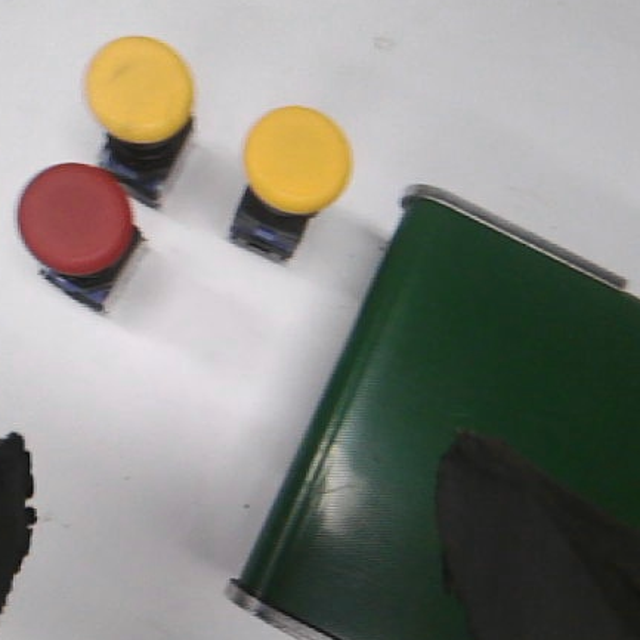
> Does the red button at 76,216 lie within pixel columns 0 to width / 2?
yes
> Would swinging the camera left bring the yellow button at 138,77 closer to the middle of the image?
yes
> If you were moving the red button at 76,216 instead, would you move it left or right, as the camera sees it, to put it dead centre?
right
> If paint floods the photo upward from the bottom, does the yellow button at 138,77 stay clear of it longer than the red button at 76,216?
yes
